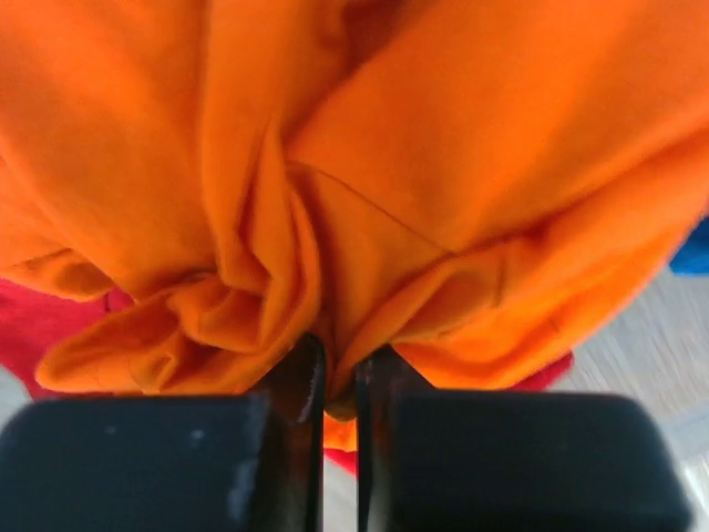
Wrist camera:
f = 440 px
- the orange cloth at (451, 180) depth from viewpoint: 10.2 centimetres.
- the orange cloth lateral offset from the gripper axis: Right 2.6 centimetres.
